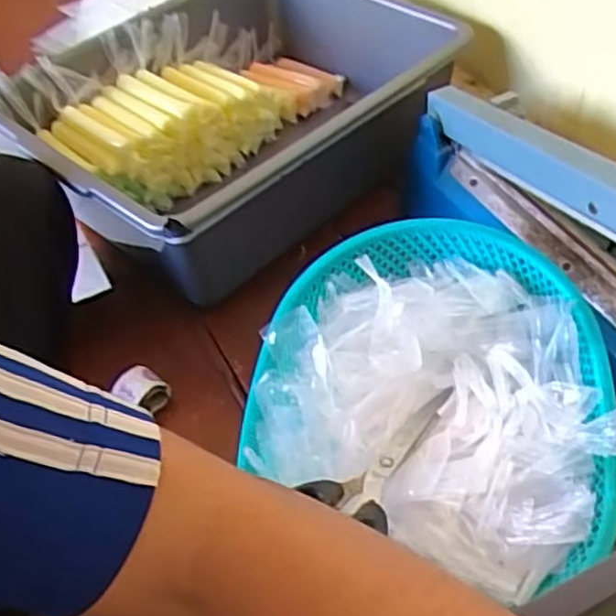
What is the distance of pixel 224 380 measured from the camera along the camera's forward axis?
2.030 feet

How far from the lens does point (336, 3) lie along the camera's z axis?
0.81 m

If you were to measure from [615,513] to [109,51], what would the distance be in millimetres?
664

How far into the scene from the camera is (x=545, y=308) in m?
0.52

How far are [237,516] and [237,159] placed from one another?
58.6 cm

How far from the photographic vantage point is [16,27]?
1.08m

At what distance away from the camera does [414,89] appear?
2.190ft

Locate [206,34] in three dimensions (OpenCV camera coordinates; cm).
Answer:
(-11.4, -30.8, 84.1)

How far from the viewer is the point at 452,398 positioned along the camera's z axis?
0.51m

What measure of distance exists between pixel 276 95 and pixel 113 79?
171 millimetres

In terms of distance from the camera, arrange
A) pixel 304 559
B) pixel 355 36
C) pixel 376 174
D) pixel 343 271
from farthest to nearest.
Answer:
pixel 355 36 → pixel 376 174 → pixel 343 271 → pixel 304 559

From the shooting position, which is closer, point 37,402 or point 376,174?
point 37,402

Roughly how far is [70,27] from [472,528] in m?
0.89

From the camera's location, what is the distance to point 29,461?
0.26m

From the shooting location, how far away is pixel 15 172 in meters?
0.62

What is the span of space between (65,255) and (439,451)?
0.35 meters

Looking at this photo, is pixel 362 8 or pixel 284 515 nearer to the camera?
pixel 284 515

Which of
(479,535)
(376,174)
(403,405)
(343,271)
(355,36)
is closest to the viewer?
(479,535)

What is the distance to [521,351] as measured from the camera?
1.702ft

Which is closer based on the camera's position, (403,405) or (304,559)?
(304,559)

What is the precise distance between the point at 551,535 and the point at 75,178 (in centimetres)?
45.0

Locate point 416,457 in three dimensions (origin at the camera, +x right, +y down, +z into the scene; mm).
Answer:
(72, 98, 476)

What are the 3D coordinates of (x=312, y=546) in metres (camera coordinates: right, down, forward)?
(0.002, 0.089, 0.271)
